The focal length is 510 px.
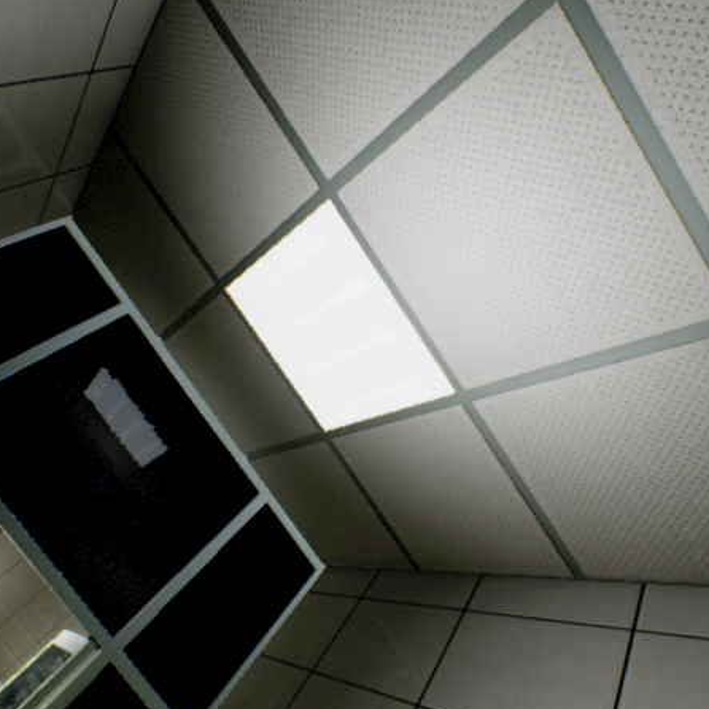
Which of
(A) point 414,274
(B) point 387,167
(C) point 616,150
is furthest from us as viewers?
(A) point 414,274

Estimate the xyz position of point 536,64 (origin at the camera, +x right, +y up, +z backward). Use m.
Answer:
(0.49, 0.79, -1.36)

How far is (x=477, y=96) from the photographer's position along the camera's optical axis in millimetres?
1487

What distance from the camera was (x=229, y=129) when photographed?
2.10 metres

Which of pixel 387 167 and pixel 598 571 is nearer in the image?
pixel 387 167

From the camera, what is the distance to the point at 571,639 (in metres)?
2.09

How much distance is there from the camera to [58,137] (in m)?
2.39

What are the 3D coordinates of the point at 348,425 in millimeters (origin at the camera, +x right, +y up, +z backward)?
(-33, -370, -2714)

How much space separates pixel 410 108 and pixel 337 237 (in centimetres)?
60

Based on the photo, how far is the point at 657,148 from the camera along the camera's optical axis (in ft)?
4.34

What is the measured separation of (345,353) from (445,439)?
60cm

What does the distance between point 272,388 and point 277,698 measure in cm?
167

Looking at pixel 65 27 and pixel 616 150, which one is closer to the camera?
pixel 616 150

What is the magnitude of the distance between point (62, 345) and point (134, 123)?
1419 mm

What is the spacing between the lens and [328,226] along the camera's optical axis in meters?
2.07

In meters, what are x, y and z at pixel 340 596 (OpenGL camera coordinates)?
(-0.09, -1.54, -3.31)

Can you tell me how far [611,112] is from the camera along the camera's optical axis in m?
1.32

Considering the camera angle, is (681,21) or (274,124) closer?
(681,21)

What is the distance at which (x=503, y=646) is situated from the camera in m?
2.25

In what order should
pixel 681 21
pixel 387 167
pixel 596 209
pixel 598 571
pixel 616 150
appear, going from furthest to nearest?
pixel 598 571 > pixel 387 167 > pixel 596 209 > pixel 616 150 > pixel 681 21

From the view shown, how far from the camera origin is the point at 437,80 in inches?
60.1

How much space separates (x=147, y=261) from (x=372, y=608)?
244cm

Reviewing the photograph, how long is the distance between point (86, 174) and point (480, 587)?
3146 millimetres
